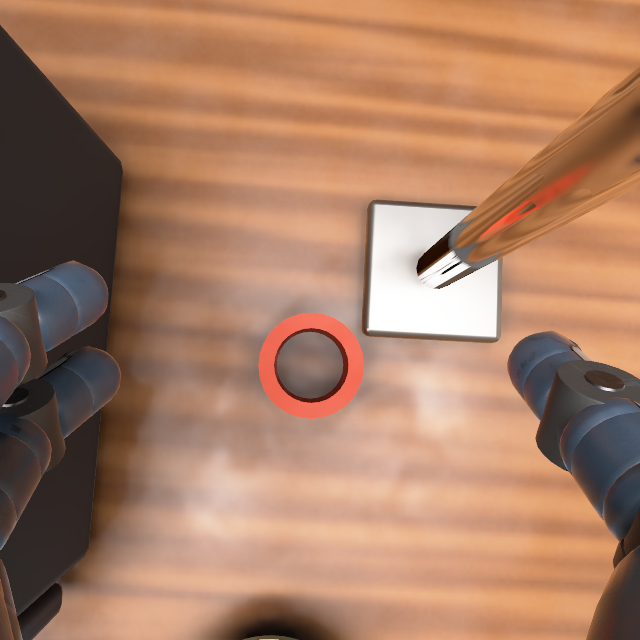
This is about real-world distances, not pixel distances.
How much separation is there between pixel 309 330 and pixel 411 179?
0.099 m

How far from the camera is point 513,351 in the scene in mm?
128

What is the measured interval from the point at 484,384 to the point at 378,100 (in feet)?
0.528

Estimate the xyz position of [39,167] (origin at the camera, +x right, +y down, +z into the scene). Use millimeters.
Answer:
(-98, -53, 175)

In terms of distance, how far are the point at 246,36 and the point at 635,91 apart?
0.235 meters

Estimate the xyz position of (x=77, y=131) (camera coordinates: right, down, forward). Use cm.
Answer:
(-9.8, -7.6, 20.2)

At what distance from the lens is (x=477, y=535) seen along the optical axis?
25.3cm

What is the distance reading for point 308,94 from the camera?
26.9 centimetres

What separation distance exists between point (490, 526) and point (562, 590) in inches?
1.88

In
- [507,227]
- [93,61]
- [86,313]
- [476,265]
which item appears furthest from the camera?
[93,61]

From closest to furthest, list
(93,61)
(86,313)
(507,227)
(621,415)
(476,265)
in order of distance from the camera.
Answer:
1. (621,415)
2. (86,313)
3. (507,227)
4. (476,265)
5. (93,61)

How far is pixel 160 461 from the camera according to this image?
0.818ft

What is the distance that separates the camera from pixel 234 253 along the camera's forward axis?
0.852ft

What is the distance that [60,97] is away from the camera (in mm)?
188

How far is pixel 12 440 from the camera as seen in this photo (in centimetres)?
9.6

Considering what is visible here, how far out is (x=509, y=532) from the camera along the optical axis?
0.831 feet

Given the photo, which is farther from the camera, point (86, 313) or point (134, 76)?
point (134, 76)

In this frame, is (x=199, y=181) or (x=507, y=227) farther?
(x=199, y=181)

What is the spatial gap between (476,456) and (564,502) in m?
0.051

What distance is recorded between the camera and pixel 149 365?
0.253 meters

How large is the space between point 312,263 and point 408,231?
5.1cm

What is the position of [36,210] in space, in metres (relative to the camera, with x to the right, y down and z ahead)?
(-0.099, -0.038, 0.175)
